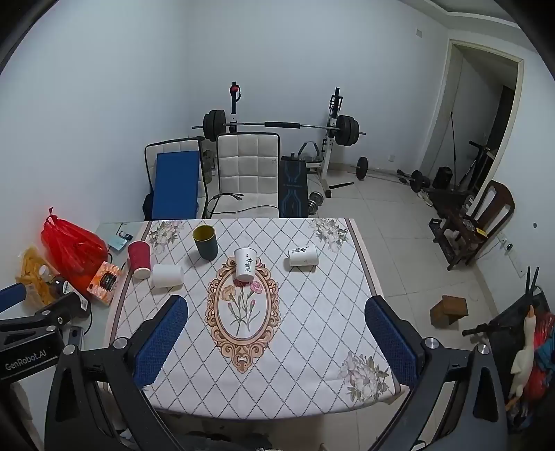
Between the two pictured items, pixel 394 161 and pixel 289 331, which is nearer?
pixel 289 331

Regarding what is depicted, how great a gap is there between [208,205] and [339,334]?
1.100 metres

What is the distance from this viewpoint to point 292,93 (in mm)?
1883

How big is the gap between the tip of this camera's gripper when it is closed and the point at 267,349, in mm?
496

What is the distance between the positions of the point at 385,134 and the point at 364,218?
118.8 cm

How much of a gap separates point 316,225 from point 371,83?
2.059 m

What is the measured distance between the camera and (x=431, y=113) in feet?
6.287

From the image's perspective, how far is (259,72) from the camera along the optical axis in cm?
169.6

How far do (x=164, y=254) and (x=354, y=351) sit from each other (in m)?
0.722

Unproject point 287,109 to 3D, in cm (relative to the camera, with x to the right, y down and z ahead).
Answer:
(14.2, -131.4, 201.6)

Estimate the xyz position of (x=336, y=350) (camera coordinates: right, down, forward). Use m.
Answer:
(0.172, 0.331, 0.512)

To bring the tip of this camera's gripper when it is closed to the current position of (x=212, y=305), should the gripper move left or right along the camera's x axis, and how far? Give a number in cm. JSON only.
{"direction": "left", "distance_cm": 19.4}

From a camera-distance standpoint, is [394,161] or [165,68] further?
[394,161]

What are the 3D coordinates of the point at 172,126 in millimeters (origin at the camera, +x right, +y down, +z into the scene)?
(-845, -874, 1471)

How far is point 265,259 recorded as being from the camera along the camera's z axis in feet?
2.435

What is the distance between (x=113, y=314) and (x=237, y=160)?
1.075 m

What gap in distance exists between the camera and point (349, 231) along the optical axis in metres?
0.827

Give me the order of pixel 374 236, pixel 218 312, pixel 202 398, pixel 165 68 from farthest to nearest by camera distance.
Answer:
pixel 374 236 → pixel 165 68 → pixel 218 312 → pixel 202 398

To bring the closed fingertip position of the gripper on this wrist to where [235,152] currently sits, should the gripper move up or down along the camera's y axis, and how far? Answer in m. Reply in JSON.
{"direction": "up", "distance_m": 0.524}

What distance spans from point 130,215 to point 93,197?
322 mm

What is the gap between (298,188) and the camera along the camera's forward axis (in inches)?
74.77

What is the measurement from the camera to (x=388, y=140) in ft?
7.531

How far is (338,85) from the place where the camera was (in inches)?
71.32

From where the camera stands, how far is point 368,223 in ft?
6.793

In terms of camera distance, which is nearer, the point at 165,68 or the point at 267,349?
the point at 267,349

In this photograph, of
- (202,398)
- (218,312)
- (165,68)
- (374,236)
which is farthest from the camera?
(374,236)

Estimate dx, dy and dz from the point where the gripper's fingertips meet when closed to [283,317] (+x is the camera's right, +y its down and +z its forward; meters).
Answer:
(0.027, 0.216, 0.471)
